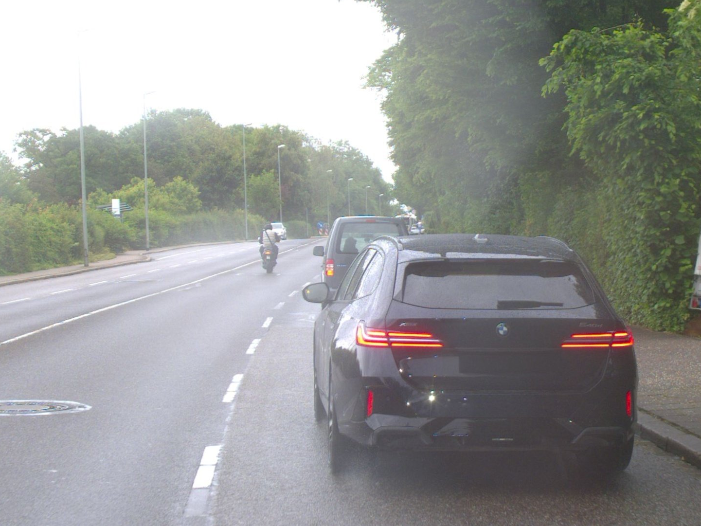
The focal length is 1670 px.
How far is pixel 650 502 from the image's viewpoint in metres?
9.15

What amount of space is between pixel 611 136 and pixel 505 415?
1472cm

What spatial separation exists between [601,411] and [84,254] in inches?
2529

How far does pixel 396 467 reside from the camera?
9091mm

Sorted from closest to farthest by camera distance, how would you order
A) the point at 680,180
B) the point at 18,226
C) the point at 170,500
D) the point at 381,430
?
1. the point at 381,430
2. the point at 170,500
3. the point at 680,180
4. the point at 18,226

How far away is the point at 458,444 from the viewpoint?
9.09 metres

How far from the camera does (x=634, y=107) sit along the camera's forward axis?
72.9 ft

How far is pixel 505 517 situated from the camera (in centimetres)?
908

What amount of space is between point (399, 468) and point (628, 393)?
4.41 feet

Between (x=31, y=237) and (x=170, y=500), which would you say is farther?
(x=31, y=237)

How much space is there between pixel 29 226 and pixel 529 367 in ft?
179

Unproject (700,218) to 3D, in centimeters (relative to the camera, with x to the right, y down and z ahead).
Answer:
(460, -58, 2189)

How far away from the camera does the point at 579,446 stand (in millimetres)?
9187

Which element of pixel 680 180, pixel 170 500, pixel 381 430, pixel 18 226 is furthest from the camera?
pixel 18 226

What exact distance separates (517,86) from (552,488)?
21489 millimetres

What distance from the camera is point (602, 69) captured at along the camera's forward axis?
23.6m

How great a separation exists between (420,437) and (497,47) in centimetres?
2173

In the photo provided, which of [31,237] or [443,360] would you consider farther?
[31,237]

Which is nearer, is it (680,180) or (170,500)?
(170,500)

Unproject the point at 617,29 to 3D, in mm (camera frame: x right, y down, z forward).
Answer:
(4469, -3882, 27898)

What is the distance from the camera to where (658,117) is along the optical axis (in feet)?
71.5

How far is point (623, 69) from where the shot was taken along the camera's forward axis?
22724mm

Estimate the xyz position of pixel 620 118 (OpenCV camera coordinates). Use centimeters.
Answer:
(365, -193, 2250)
